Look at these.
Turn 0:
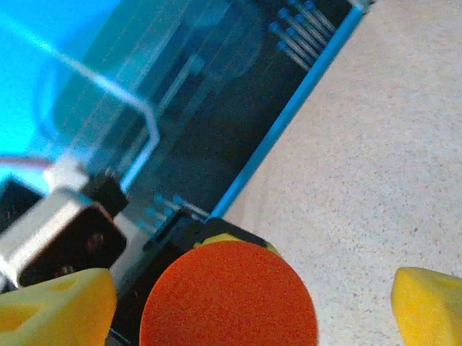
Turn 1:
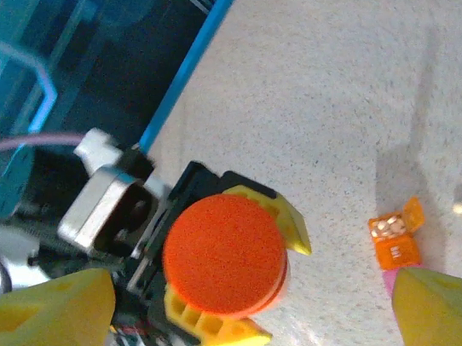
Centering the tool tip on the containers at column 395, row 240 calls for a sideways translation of 0.15 m right.
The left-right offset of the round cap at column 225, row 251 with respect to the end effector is 0.01 m left.
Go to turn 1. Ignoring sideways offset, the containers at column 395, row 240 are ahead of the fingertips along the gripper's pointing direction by 0.21 m.
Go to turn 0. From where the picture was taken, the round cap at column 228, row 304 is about 0.09 m away.
